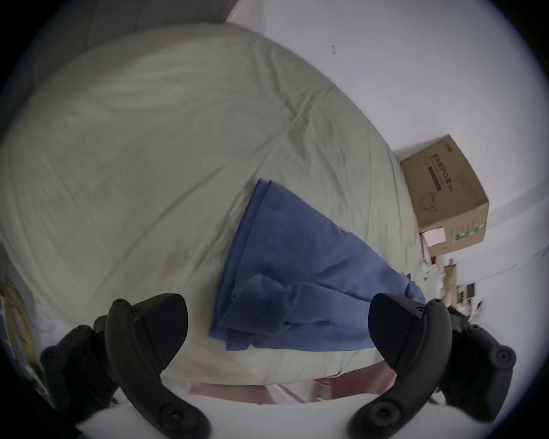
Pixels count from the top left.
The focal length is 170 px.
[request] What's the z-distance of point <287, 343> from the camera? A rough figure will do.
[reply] 14 cm
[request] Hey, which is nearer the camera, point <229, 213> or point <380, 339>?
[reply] point <380, 339>
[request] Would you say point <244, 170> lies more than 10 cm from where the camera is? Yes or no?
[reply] yes
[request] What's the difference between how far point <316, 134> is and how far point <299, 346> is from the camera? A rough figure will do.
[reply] 17 cm
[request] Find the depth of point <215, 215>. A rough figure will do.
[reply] 15 cm
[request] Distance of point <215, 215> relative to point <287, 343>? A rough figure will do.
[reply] 15 cm
